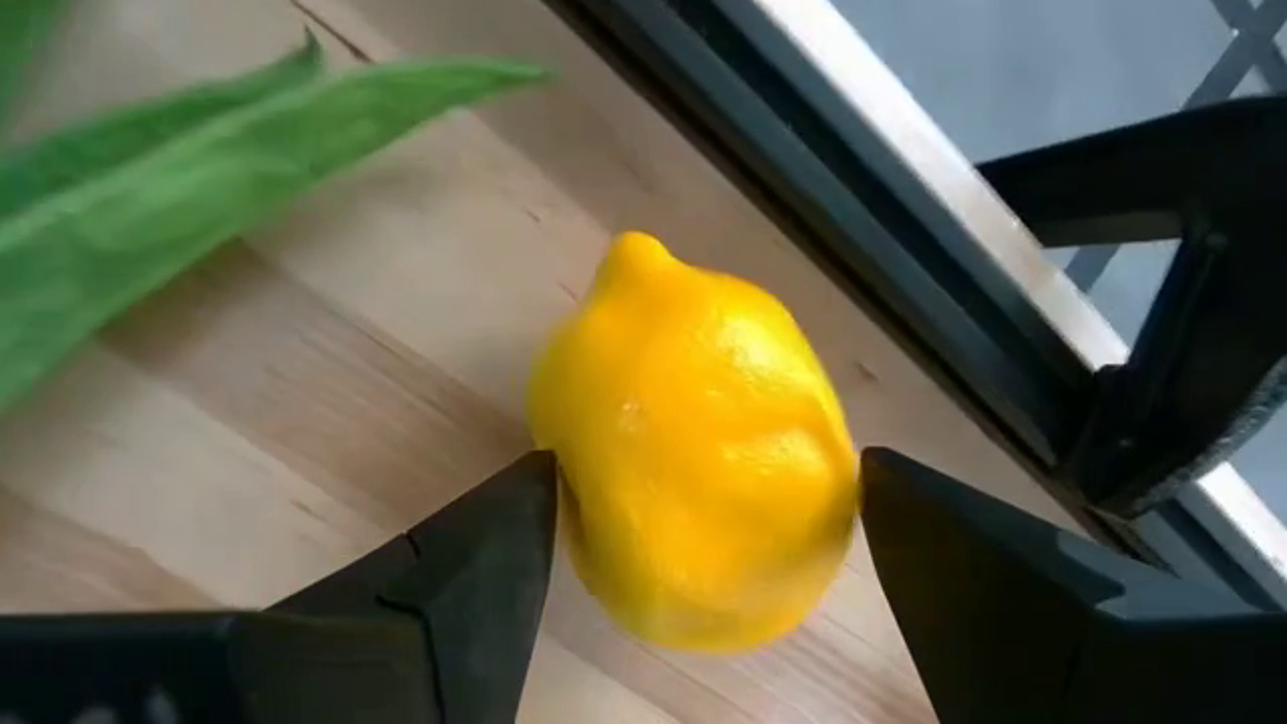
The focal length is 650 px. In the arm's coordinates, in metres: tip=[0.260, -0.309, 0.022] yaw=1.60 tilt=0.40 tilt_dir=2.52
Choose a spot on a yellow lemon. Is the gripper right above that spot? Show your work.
Yellow lemon: pixel (692, 443)
Going straight down, the gripper lands at: (719, 472)
Gap right in the picture ≈ -0.009 m
Gap up in the picture ≈ 0.007 m
Picture right, in the arm's axes = (cos(yaw), sin(yaw)) = (cos(1.60), sin(1.60)) = (-0.029, 1.000)
Picture up, in the arm's axes = (-sin(yaw), cos(yaw)) = (-1.000, -0.029)
Move = gap right × picture right + gap up × picture up = -0.009 × (-0.029, 1.000) + 0.007 × (-1.000, -0.029) = (-0.007, -0.009) m
Target = tip + move = (0.260, -0.309) + (-0.007, -0.009) = (0.253, -0.318) m
Length of the move = √((-0.007)² + (-0.009)²) = 0.011 m
Lined up (within 0.02 m)? 0.011 < 0.02, so yes
